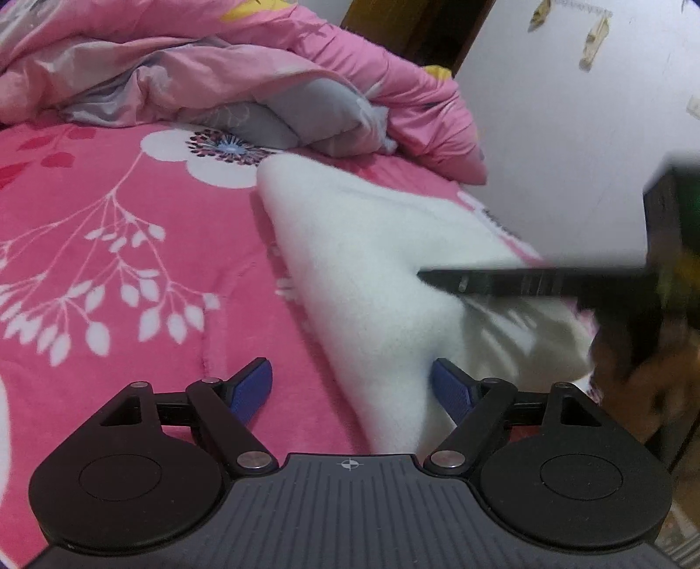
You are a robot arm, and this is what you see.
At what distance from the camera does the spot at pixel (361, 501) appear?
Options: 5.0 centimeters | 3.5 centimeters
5.0 centimeters

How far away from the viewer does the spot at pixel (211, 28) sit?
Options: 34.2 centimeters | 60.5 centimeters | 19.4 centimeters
34.2 centimeters

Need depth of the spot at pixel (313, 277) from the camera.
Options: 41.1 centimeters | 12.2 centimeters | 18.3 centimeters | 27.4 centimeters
18.3 centimeters

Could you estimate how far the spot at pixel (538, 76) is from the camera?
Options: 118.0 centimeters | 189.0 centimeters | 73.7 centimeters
118.0 centimeters

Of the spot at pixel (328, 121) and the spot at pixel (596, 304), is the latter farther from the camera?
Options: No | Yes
No

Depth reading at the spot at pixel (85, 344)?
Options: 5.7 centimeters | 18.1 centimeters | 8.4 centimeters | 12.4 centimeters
12.4 centimeters

